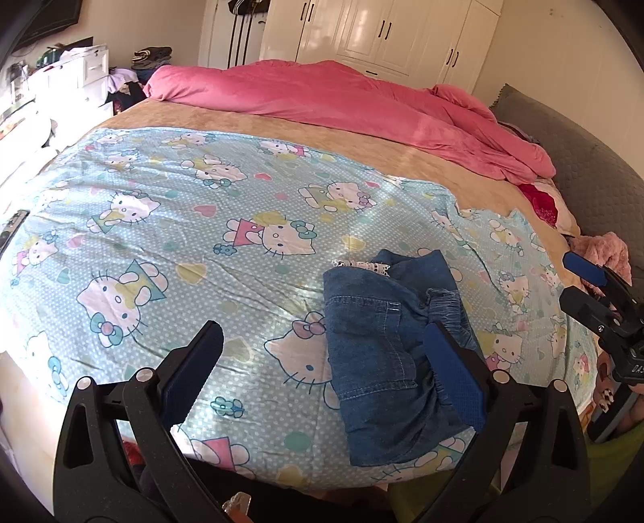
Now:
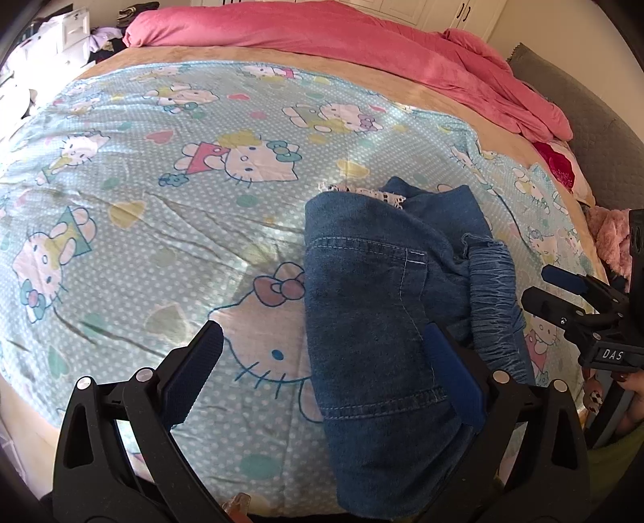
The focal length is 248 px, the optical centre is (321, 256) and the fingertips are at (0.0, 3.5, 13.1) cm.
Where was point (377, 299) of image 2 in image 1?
[369, 332]
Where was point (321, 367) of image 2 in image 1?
[338, 371]
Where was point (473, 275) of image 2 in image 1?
[431, 315]
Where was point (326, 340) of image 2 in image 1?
[340, 355]
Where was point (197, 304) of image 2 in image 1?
[256, 337]
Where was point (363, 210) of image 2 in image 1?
[360, 279]
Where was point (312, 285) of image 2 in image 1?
[331, 325]
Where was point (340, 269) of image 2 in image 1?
[347, 315]
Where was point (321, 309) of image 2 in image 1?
[336, 338]
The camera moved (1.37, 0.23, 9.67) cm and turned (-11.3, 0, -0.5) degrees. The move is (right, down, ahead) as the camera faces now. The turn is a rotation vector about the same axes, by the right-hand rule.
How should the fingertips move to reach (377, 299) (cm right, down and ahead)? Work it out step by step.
In image 1: (369, 332)
Lens distortion: too large to triangulate
Estimated depth ≈ 12.7 cm
Right of the camera = (x - centre x) · depth / focal length = (377 - 321) · 12.7 / 248 = 2.9 cm
Down from the camera = (y - centre y) · depth / focal length = (299 - 256) · 12.7 / 248 = 2.2 cm
From the fingertips = (right, down, depth) - fingertips = (2.9, 2.2, 12.7) - (0.0, 3.5, 13.1) = (2.9, -1.3, -0.4) cm
If I closed now, would that point be between the fingertips? maybe
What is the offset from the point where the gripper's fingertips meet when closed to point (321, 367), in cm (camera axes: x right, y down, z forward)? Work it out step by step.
In image 1: (338, 371)
Lens distortion: too large to triangulate
Estimated depth ≈ 11.3 cm
Right of the camera ≈ 0.0 cm
Down from the camera ≈ 5.5 cm
From the fingertips = (right, down, depth) - fingertips = (0.0, 5.5, 11.3) - (0.0, 3.5, 13.1) = (0.0, 2.0, -1.8) cm
If I closed now, would that point be between the fingertips? maybe
